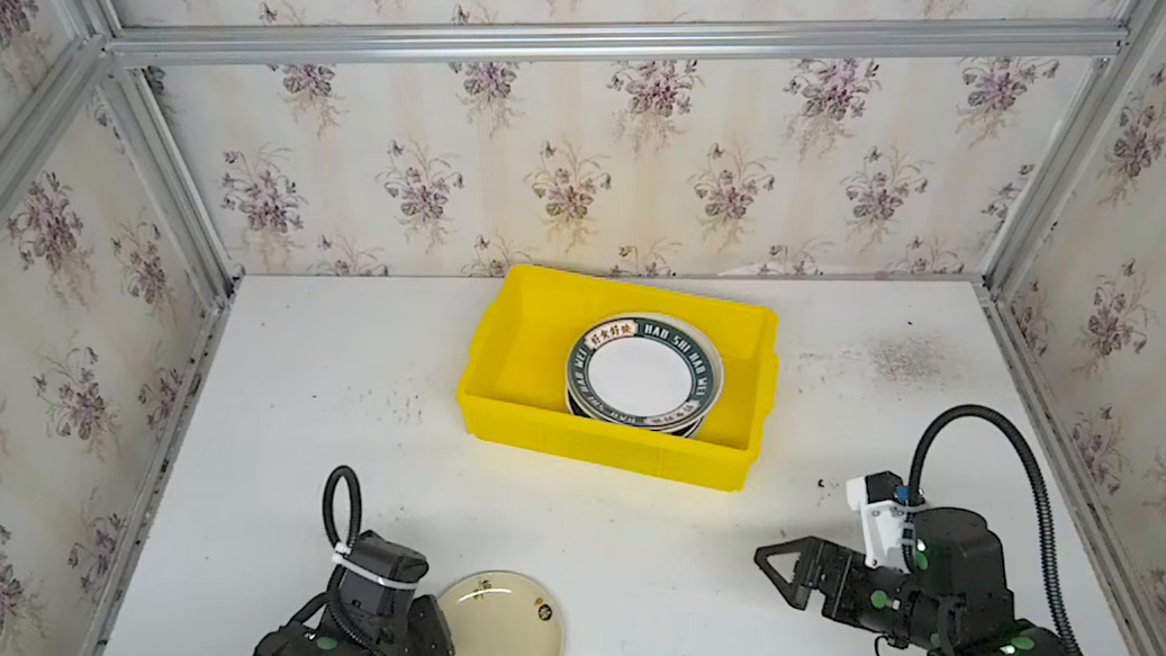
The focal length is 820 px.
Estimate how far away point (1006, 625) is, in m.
0.660
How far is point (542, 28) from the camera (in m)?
1.016
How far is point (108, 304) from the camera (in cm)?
100.6
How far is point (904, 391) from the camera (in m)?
1.117
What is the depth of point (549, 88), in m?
1.078
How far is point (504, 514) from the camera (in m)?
0.981
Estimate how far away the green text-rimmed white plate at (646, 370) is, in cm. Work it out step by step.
True size ≈ 19.6 cm
Edge pixels: (570, 355), (723, 386)
Size in pixels = √((723 - 570)² + (386 - 355)²) = 156 px
Depth = focal length · true size / size in pixels = 820 · 19.6 / 156 = 103.0 cm
